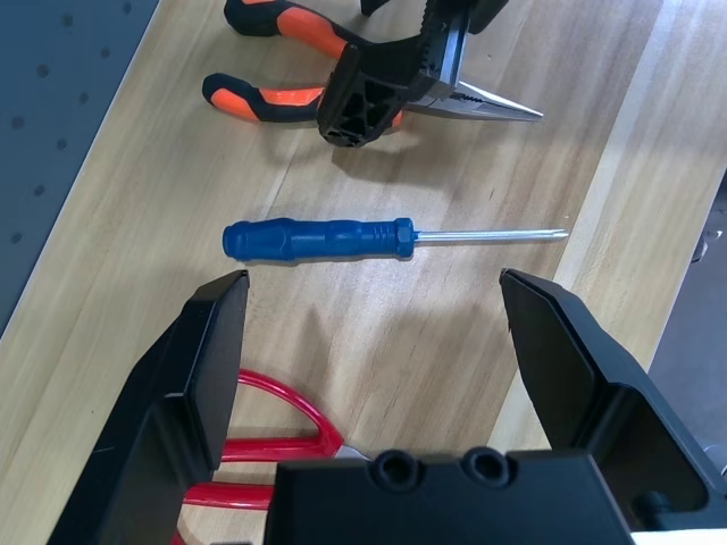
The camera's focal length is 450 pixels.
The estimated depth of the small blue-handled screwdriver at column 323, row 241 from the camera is 207 mm.
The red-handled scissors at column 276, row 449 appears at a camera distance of 208 mm.
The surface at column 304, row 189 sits 221 mm from the camera.
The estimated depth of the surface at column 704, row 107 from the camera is 201 mm.
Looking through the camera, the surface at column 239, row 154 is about 229 mm away.
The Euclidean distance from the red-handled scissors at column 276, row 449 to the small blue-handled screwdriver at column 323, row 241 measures 99 mm.
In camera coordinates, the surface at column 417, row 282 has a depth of 208 mm.
